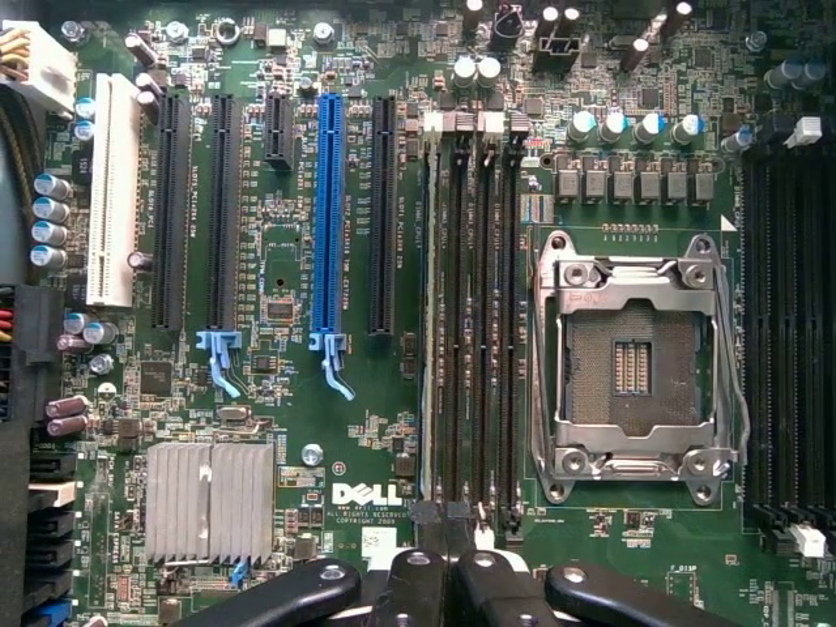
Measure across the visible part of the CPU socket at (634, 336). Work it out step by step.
True span ≈ 8.4 cm
Opposite edges: (632, 480), (636, 258)
Span in pixels = √((636 - 632)² + (480 - 258)²) = 222 px
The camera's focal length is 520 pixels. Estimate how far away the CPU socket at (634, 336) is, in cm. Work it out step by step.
Depth = focal length · true span / span in pixels = 520 · 8.4 / 222 = 19.7 cm
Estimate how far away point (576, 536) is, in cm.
19.5
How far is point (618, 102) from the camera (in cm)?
20.2
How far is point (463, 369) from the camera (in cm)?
19.5
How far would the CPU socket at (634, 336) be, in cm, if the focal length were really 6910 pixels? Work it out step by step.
Depth = focal length · true span / span in pixels = 6910 · 8.4 / 222 = 261.5 cm
